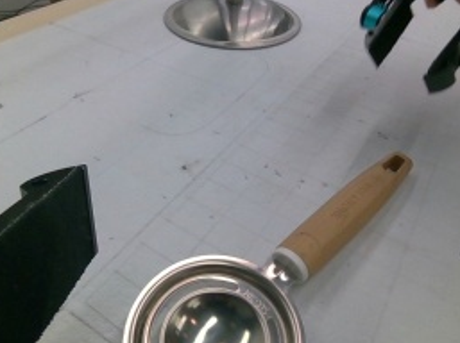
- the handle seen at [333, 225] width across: 0.021 meters
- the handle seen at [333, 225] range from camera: 0.196 meters
